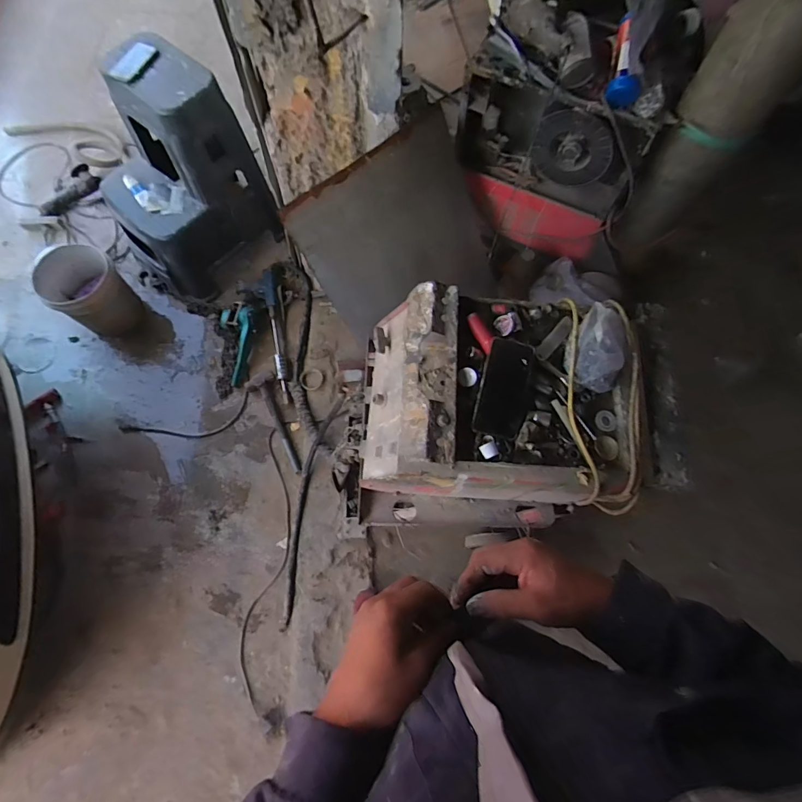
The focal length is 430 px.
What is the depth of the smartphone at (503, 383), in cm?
72.9
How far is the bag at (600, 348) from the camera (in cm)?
72.7
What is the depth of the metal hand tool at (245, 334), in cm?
165.8
